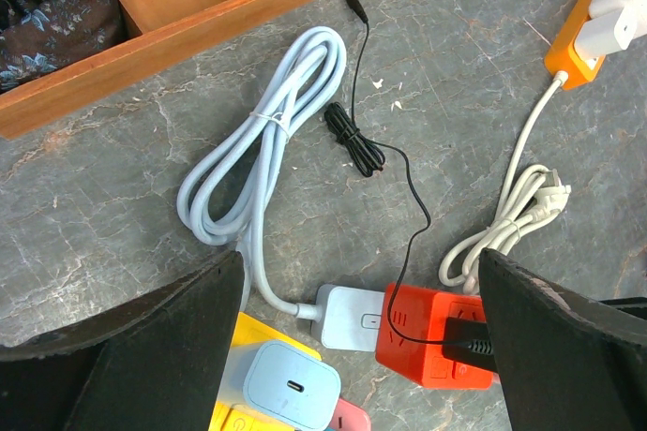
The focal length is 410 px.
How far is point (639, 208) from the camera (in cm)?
51.6
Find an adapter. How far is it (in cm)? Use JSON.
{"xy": [345, 328], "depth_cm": 28.8}
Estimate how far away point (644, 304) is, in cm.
25.6
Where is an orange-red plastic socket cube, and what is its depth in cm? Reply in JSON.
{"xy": [423, 309], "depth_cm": 25.9}
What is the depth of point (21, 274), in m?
0.228
